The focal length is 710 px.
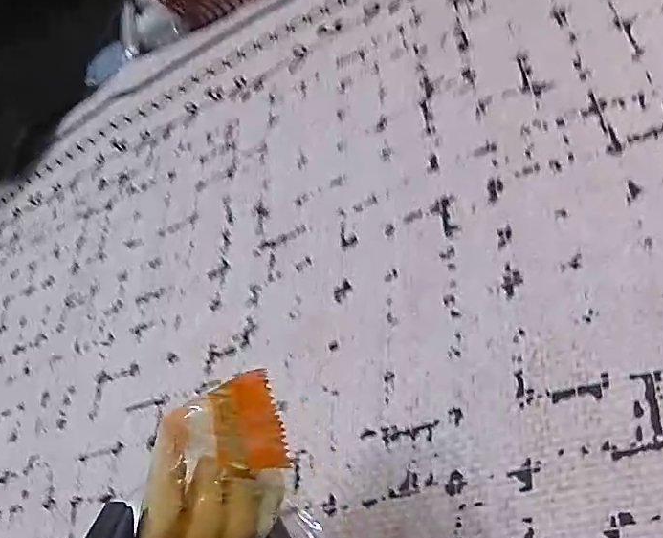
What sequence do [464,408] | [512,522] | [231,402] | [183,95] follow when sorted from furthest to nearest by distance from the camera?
[183,95] > [464,408] > [512,522] > [231,402]

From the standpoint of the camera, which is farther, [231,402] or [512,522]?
[512,522]

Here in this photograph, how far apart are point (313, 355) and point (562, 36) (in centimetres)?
15.0

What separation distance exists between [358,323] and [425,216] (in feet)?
0.142

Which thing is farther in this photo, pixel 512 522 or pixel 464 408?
pixel 464 408

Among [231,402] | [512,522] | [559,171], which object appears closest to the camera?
[231,402]

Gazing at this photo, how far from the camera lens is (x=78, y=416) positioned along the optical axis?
0.293m

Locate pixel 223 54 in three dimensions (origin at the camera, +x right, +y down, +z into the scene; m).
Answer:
(-0.059, -0.126, 0.403)

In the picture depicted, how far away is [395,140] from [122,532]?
0.196 m

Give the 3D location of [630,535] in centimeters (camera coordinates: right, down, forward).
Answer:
(7.1, 5.8, 14.6)

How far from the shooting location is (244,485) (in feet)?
0.367

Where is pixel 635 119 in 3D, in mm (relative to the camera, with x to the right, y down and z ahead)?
(99, -49, 212)

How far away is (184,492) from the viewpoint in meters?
0.114

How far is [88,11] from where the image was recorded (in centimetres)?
52.5

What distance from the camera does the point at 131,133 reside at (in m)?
0.414

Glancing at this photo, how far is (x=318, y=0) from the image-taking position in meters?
0.378

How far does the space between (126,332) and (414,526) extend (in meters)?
0.177

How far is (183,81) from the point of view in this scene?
414 mm

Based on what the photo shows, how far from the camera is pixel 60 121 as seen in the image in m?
0.489

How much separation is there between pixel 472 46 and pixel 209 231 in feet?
0.458

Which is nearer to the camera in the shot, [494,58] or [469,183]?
[469,183]

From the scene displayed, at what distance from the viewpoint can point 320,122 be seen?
0.311 m

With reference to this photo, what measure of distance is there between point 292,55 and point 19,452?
9.48 inches
